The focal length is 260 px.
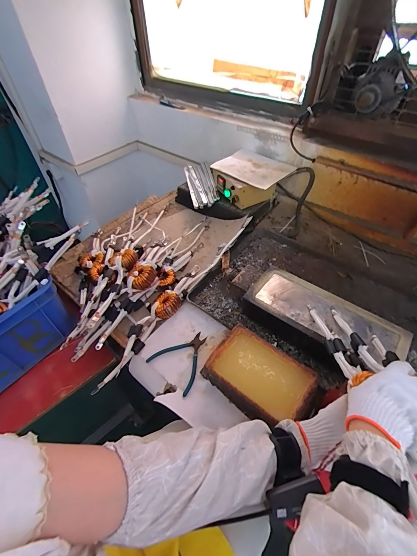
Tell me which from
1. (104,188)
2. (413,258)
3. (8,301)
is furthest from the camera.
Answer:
(104,188)

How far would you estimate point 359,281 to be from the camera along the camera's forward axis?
768 millimetres

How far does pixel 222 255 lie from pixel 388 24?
0.825 meters

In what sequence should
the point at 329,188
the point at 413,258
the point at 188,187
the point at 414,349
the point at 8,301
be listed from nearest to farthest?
the point at 414,349, the point at 8,301, the point at 413,258, the point at 329,188, the point at 188,187

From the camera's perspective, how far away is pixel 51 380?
672mm

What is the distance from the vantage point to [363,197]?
883 millimetres

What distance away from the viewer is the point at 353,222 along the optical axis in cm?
95.0

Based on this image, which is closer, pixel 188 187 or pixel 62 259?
pixel 62 259

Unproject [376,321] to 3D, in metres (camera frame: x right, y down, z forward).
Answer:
(0.374, 0.098, 0.582)

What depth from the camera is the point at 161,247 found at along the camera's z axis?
822 mm

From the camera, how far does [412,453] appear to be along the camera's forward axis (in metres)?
0.290

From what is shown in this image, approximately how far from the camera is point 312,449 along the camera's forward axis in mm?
365

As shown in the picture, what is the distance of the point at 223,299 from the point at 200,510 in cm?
50.3

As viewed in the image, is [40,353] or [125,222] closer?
[40,353]

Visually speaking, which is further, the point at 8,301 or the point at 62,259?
the point at 62,259

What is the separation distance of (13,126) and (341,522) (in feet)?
6.832

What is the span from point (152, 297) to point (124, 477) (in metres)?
0.562

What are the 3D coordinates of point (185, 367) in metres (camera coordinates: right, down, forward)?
(-0.052, 0.207, 0.604)

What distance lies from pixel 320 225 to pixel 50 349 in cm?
96.9

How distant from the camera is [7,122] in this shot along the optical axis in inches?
58.80

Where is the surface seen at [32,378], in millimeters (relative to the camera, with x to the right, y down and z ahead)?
(-457, 261, 679)

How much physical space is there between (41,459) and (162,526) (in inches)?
5.70

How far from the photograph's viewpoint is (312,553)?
0.208 meters
